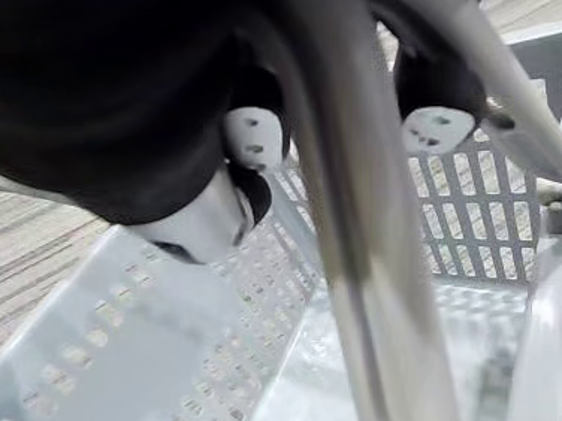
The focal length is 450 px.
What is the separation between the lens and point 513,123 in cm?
11.3

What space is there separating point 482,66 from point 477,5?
1.3 centimetres

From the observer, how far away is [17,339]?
0.766 feet

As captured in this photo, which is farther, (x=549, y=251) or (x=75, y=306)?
(x=75, y=306)

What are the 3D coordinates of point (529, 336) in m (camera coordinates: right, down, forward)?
(0.082, 0.041, 0.155)

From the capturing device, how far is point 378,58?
67mm

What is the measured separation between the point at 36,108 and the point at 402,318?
0.06m

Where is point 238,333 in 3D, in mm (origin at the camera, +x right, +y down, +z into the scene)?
(-35, 99, 371)

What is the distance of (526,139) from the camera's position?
121 millimetres

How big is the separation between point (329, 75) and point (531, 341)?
0.432 ft

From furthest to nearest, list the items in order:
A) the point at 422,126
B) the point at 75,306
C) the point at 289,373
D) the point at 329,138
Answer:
the point at 289,373 → the point at 75,306 → the point at 422,126 → the point at 329,138

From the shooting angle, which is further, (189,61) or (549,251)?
(549,251)

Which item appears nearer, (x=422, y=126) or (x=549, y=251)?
(x=422, y=126)

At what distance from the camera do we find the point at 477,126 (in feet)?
0.32

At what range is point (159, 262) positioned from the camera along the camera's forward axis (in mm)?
301

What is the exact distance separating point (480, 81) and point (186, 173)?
6.1 centimetres

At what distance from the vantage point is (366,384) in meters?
0.08

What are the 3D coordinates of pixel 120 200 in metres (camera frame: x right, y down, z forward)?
(-0.030, -0.002, 0.082)

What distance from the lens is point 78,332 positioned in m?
0.26

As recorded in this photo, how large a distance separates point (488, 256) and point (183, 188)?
339 mm

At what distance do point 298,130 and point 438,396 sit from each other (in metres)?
0.05

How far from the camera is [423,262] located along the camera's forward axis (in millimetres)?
74

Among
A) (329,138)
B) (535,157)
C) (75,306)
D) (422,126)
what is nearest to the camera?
(329,138)
